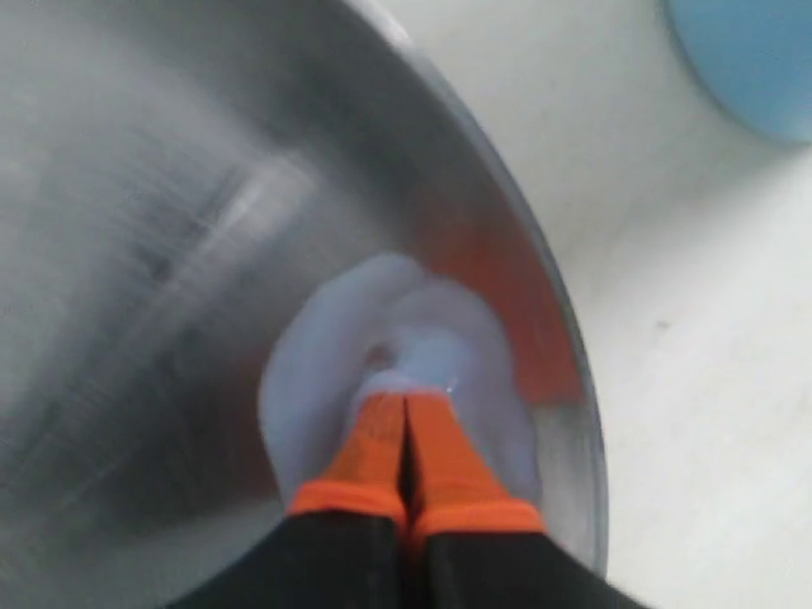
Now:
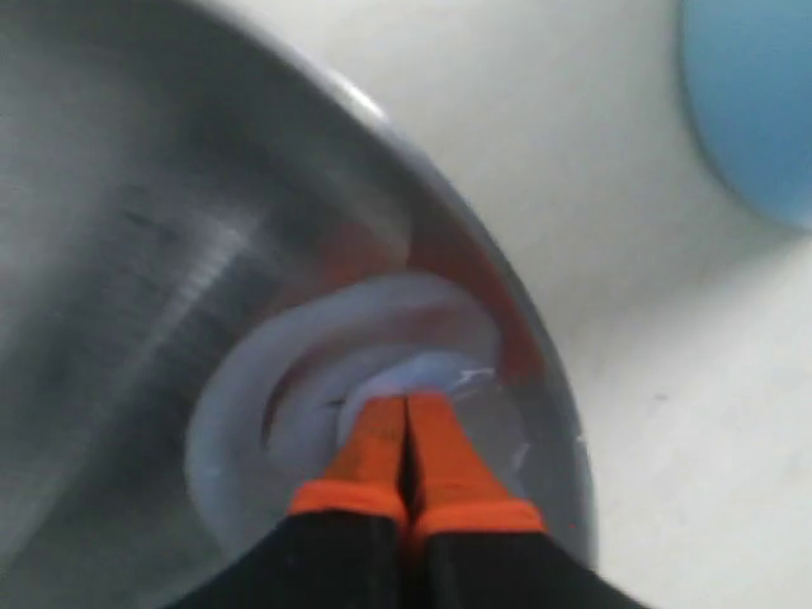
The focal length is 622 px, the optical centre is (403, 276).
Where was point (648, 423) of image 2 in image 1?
[653, 351]
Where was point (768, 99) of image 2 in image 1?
[732, 5]
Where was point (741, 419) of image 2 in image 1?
[748, 349]
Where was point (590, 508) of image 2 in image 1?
[602, 439]
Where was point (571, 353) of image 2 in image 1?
[568, 276]
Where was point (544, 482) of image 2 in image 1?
[552, 410]
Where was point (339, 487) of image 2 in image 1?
on the gripper
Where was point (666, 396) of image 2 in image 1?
[668, 323]
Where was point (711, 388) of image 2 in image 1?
[713, 316]
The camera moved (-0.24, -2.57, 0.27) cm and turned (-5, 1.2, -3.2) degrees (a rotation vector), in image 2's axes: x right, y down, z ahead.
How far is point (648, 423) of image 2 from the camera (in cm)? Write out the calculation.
Same point in image 1: (653, 351)
Lens distortion: small
Without the rotation = (653, 351) rotated by (5, -1.2, 3.2) degrees = (633, 309)
Shift in y = 309 - 423 = -114 px
Pixels from centre = 309 - 276 = 33 px
Depth = (focal length · move down - pixels from centre · move ahead) / shift = (622 · (-2.57) - 33 · 0.27) / (-114) = (-1598.54 - 8.91) / (-114) = -1607.45 / (-114) = 14.1 cm
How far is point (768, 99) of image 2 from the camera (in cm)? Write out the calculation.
Same point in image 1: (732, 5)
Lens distortion: small
Without the rotation = (732, 5) rotated by (5, -1.2, 3.2) degrees = (745, -39)
Shift in y = -39 - 99 = -138 px
Pixels from centre = -39 - 276 = -315 px
Depth = (focal length · move down - pixels from centre · move ahead) / shift = (622 · (-2.57) - (-315) · 0.27) / (-138) = (-1598.54 - (-85.05)) / (-138) = -1513.49 / (-138) = 11.0 cm
